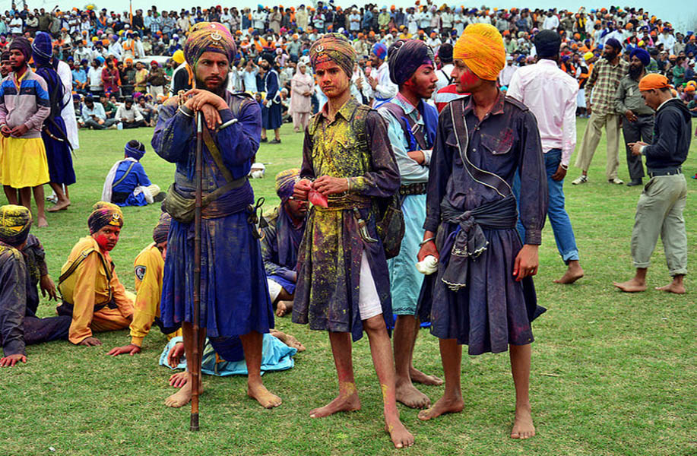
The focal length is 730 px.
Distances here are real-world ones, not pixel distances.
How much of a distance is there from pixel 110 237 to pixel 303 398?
205 centimetres

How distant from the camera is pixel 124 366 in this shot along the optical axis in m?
4.85

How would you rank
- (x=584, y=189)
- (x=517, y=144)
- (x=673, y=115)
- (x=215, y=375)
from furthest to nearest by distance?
1. (x=584, y=189)
2. (x=673, y=115)
3. (x=215, y=375)
4. (x=517, y=144)

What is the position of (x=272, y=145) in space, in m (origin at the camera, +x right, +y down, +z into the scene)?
(-1.81, -1.97, 17.52)

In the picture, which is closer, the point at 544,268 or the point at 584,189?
the point at 544,268

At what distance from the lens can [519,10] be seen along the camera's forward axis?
3850cm

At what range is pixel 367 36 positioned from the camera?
35312 mm

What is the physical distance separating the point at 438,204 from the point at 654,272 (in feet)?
12.8

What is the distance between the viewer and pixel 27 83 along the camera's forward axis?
27.5 feet

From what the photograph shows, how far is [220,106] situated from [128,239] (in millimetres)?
4966

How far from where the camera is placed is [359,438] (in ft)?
12.5

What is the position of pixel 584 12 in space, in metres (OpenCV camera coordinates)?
(12.59, -11.52, 39.22)

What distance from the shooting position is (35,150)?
877cm

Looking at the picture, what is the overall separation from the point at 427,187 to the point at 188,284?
1.42 m

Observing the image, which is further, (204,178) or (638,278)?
(638,278)

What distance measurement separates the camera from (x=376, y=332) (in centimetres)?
388

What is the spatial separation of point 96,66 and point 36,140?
1777 cm

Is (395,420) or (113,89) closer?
(395,420)

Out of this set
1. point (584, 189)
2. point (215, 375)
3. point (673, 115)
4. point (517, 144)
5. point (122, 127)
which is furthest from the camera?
point (122, 127)

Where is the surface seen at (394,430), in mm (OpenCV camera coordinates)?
(232, 1030, 3732)

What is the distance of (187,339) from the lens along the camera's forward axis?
432cm

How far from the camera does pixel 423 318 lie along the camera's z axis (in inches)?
157

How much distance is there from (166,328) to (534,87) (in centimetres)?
451
